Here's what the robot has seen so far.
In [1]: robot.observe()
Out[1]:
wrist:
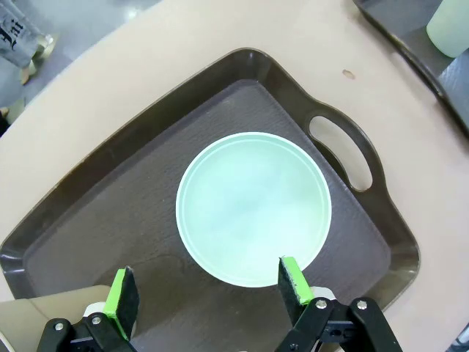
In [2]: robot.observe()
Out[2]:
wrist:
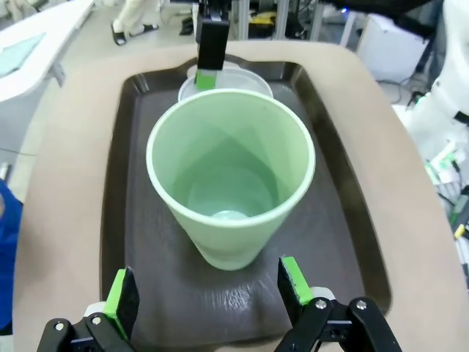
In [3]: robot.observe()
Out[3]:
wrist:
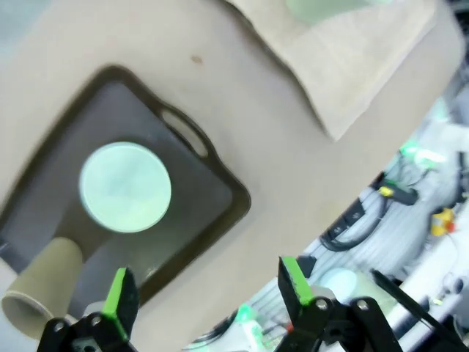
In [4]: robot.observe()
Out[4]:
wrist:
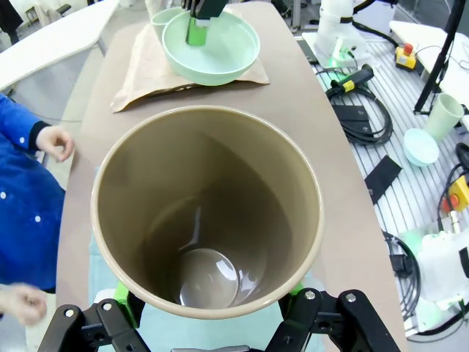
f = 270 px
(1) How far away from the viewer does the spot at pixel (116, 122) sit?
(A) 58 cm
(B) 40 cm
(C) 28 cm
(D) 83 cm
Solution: (A)
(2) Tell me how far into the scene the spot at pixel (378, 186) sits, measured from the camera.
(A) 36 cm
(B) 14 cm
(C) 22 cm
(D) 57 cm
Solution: (D)
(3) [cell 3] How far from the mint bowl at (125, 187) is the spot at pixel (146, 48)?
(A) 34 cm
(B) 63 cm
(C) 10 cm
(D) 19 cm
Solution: (D)
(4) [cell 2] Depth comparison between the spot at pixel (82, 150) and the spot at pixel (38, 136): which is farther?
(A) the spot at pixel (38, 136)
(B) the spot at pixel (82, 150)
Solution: (A)
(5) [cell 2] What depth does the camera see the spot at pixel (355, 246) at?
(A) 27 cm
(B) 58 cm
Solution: (A)
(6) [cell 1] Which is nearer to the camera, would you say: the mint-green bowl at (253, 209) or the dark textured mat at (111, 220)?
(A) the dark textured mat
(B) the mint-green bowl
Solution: (B)
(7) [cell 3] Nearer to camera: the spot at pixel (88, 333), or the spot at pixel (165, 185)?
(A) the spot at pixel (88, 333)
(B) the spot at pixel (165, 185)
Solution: (A)
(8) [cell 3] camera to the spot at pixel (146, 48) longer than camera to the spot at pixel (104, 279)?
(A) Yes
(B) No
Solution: (B)
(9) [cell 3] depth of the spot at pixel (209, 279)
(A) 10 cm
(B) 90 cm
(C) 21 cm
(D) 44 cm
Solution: (D)
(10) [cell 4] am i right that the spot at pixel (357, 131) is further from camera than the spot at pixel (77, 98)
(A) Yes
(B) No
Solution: (B)
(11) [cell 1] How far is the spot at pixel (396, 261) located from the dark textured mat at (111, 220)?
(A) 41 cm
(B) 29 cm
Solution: (B)
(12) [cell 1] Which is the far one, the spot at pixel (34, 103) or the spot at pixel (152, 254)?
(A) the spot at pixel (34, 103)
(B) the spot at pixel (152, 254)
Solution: (A)
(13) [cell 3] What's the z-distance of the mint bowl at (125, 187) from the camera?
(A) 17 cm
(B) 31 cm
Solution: (B)
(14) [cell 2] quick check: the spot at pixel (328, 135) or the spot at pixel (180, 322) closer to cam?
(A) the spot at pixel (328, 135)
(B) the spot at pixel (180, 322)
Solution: (B)
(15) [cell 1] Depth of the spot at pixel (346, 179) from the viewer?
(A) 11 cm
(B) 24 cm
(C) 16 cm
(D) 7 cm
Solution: (B)
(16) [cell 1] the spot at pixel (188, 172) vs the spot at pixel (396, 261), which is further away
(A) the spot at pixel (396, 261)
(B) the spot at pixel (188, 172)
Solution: (A)
